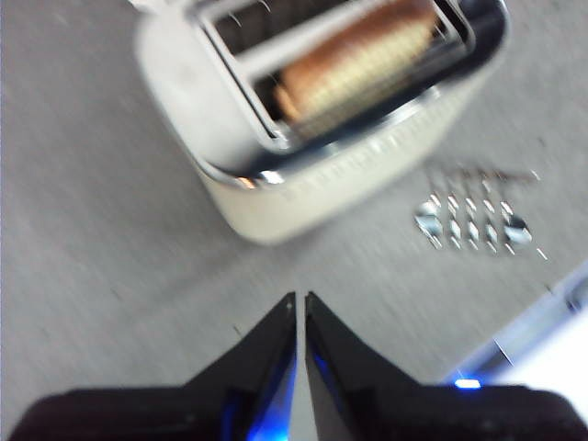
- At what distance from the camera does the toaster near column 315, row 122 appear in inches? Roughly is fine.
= 10
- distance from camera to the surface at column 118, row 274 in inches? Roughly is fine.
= 17
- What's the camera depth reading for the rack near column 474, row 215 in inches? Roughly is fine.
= 18
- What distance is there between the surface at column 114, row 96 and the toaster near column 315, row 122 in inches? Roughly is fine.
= 12
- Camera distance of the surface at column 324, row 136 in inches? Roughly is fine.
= 10
